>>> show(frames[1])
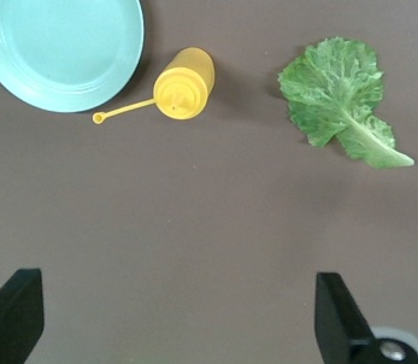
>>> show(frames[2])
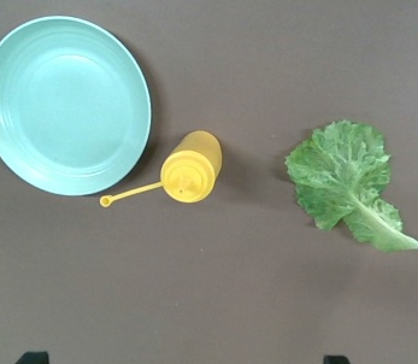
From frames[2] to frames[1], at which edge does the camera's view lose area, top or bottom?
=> Top
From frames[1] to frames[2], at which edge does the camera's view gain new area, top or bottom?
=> Top
